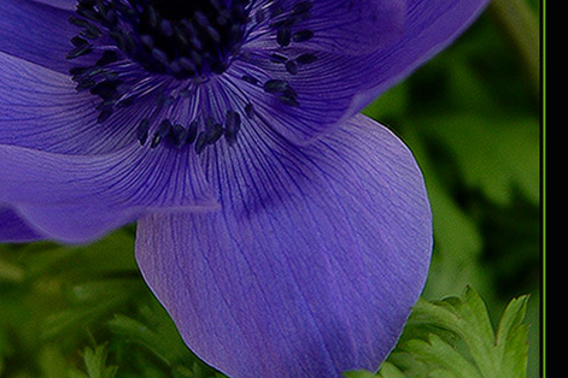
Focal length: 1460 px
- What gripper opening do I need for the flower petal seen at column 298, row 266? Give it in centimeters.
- 2.8cm or so.
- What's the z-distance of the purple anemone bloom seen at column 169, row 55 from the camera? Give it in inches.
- 6.1in, roughly.
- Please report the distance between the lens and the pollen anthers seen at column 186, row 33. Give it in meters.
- It's about 0.155m away.
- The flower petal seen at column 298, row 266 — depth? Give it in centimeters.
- Approximately 14.1cm.
